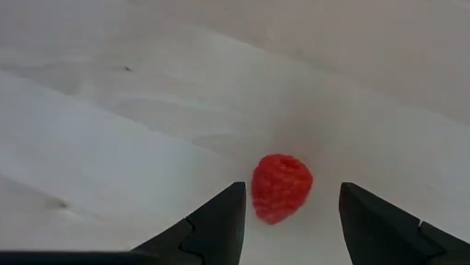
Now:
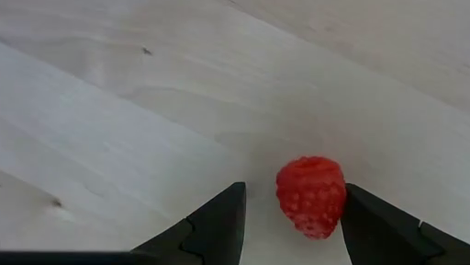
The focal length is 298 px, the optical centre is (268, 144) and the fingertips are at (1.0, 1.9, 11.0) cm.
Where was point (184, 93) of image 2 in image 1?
[164, 104]
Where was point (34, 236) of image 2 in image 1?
[46, 235]
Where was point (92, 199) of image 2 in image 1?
[93, 200]
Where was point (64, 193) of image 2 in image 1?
[69, 196]
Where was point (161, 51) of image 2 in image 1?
[142, 69]
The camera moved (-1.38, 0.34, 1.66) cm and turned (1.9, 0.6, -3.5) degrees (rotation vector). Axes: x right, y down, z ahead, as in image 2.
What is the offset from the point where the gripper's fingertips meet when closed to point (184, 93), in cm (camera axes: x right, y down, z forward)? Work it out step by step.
Match in image 1: (164, 104)
Lens distortion: small
Without the rotation = (164, 104) rotated by (-1.9, -0.6, 3.5) degrees = (163, 108)
Shift in x = 163 − 184 = -21 px
Pixels from centre = 163 − 268 = -105 px
Depth = (focal length × move right − pixels from centre × move ahead) ÷ shift = (298 × (-1.38) − (-105) × 1.66) ÷ (-21) = (-411.24 − (-174.3)) ÷ (-21) = -236.94 ÷ (-21) = 11.3 cm
Right of the camera = (x − centre x) × depth ÷ focal length = (184 − 268) × 11.3 ÷ 298 = -3.2 cm
Down from the camera = (y − centre y) × depth ÷ focal length = (93 − 144) × 11.3 ÷ 298 = -1.9 cm
From the fingertips = (right, down, depth) − fingertips = (-3.2, -1.9, 11.3) − (1.0, 1.9, 11.0) = (-4.2, -3.8, 0.3) cm
Between the fingers? no
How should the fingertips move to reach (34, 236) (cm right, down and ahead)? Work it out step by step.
Match in image 1: (46, 235)
Lens distortion: small
Without the rotation = (46, 235) rotated by (-1.9, -0.6, 3.5) degrees = (33, 233)
Shift in y = 233 − 236 = -3 px, too small to triangulate
Estimated depth ≈ 12.0 cm
Right of the camera = (x − centre x) × depth ÷ focal length = (34 − 268) × 12.0 ÷ 298 = -9.4 cm
Down from the camera = (y − centre y) × depth ÷ focal length = (236 − 144) × 12.0 ÷ 298 = 3.7 cm
From the fingertips = (right, down, depth) − fingertips = (-9.4, 3.7, 12.0) − (1.0, 1.9, 11.0) = (-10.4, 1.8, 1.0) cm
Between the fingers? no
